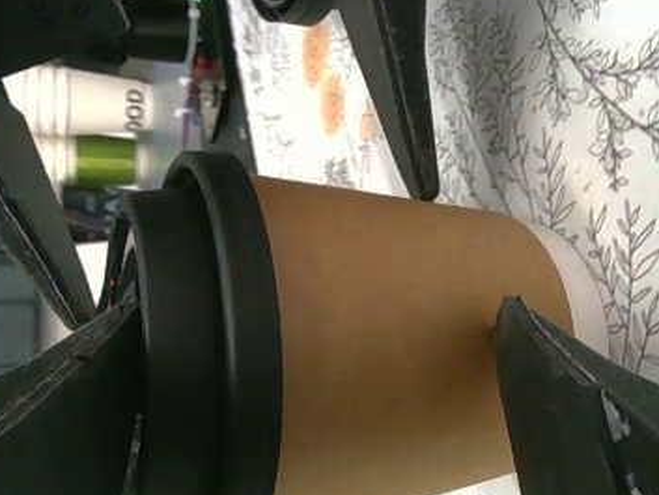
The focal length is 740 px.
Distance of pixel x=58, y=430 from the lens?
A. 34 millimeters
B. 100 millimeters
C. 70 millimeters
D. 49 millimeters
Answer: B
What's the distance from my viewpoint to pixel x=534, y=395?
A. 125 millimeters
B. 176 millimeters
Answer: A
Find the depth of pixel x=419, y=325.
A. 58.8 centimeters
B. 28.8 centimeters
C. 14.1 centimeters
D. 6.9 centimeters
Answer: C
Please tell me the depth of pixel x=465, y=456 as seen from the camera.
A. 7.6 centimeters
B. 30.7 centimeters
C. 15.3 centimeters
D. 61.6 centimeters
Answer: C
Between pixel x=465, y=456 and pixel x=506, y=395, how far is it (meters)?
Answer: 0.017 meters
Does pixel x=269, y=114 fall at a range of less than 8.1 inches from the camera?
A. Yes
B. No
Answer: B
